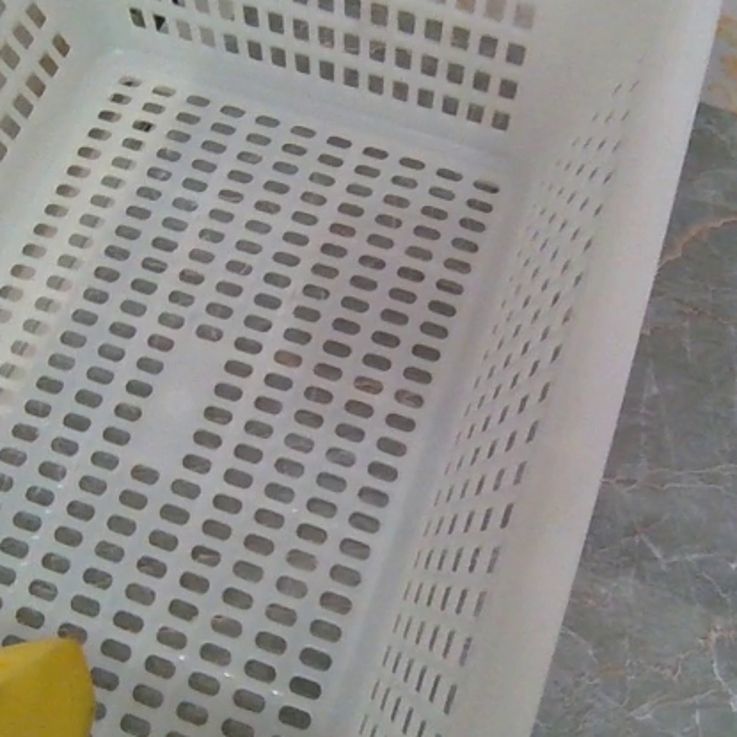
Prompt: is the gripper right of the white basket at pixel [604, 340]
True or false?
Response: False

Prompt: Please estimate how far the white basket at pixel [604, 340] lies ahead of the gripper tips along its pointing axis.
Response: 0.077 m

